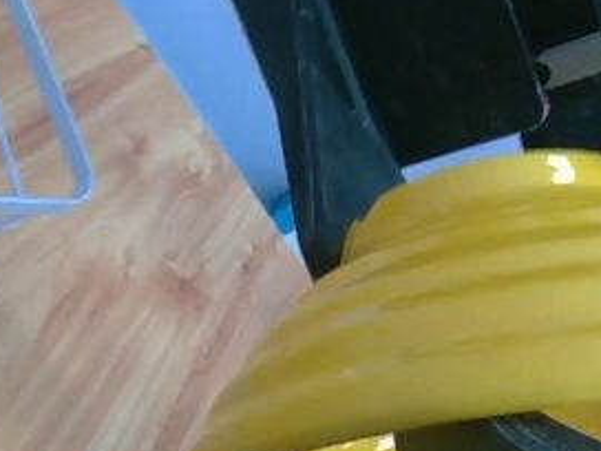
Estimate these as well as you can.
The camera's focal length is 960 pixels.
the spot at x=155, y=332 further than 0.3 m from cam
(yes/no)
yes
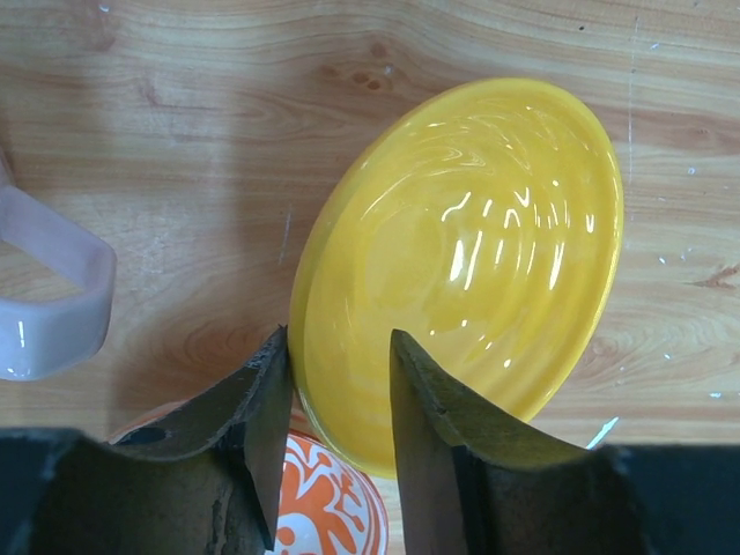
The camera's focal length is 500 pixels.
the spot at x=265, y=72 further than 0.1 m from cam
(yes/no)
yes
